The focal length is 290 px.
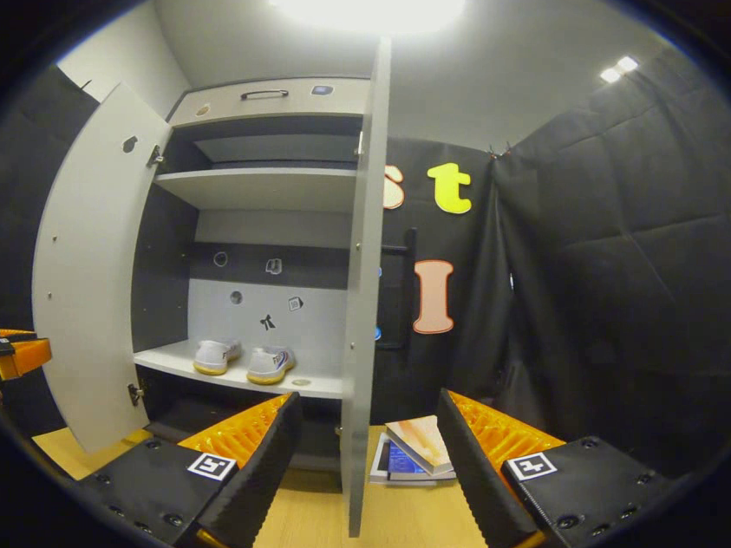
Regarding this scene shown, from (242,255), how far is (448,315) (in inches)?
30.07

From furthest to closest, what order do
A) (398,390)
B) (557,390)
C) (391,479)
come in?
(398,390), (557,390), (391,479)

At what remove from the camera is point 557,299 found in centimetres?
70.6

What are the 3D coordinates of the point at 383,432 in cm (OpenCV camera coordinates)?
(5.6, 58.3, 76.3)

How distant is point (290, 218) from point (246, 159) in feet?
0.802

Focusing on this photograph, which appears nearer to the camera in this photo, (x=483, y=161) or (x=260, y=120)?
(x=260, y=120)

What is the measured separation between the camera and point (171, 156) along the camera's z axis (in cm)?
47.9

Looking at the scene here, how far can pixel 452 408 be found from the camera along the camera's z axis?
11.8 cm

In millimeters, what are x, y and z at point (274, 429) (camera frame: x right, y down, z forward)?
(-40, 77, 99)

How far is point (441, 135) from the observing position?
1.108 m

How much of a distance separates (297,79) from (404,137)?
715mm

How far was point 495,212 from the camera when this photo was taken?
1046mm

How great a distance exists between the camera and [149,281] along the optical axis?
49.9 centimetres

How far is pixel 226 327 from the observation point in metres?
0.698

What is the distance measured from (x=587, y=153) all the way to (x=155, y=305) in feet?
4.137

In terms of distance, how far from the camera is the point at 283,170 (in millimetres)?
487

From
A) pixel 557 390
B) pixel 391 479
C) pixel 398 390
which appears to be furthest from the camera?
pixel 398 390

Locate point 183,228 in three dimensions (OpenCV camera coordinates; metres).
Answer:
(-0.501, -0.144, 0.634)

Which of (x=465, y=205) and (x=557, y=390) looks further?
(x=465, y=205)

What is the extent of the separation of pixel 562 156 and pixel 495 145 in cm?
51.0

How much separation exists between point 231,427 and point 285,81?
711 mm

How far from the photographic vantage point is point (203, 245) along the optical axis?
70.8 centimetres

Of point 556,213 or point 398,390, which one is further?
point 398,390
